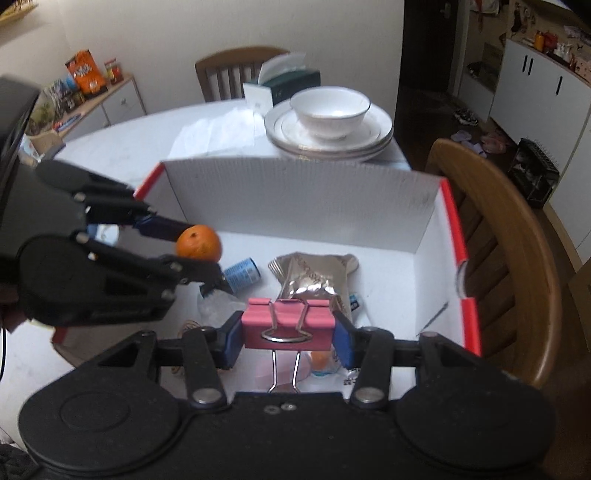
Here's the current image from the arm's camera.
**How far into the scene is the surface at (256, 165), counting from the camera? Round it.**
Approximately 24 cm

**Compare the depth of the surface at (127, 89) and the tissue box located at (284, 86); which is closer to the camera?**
The tissue box located at (284, 86)

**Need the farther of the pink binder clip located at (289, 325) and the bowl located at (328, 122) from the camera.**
The bowl

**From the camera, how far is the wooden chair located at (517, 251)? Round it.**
Approximately 29 cm

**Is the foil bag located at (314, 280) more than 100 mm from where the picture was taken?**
Yes

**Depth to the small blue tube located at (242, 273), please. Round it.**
Approximately 26 cm

